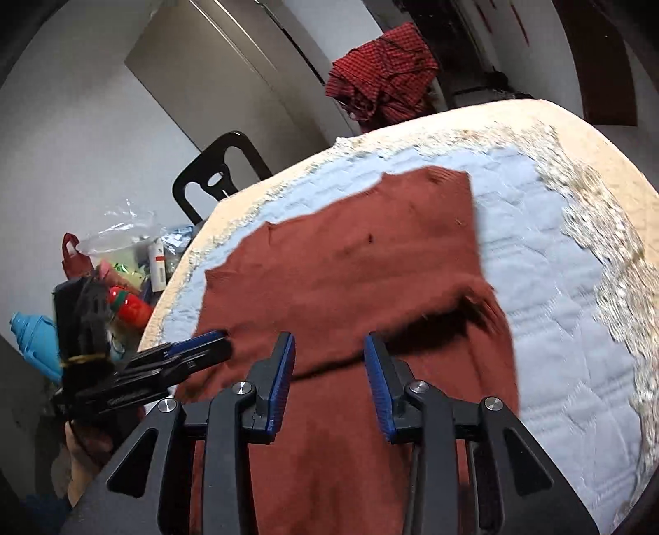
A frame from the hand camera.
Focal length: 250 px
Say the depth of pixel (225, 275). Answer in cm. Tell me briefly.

About 32.5cm.

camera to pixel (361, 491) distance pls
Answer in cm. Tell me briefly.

It's 10.3cm away.

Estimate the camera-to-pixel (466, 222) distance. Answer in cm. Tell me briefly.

The depth is 16.8cm.

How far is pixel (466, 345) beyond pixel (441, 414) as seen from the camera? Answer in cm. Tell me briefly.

Approximately 6.5cm.

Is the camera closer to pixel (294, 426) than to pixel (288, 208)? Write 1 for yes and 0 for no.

1

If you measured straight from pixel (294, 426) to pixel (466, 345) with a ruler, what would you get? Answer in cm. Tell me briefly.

I'd say 12.4cm.

